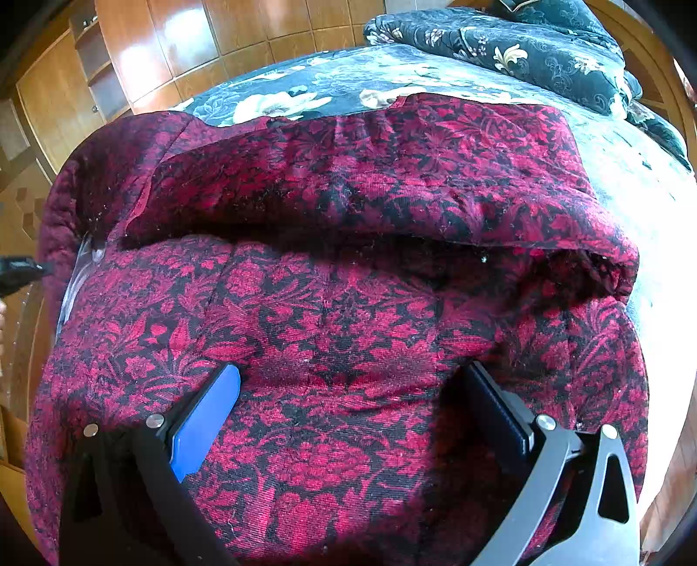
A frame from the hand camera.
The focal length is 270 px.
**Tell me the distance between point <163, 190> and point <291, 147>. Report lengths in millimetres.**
Approx. 114 millimetres.

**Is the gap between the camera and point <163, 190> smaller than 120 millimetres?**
No.

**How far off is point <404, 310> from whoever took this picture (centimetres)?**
Approx. 10.3 centimetres.

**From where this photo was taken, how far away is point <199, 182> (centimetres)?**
Approx. 15.3 centimetres.

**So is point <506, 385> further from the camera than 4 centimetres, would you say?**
Yes.

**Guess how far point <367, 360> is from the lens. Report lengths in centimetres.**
Approx. 9.3 centimetres.

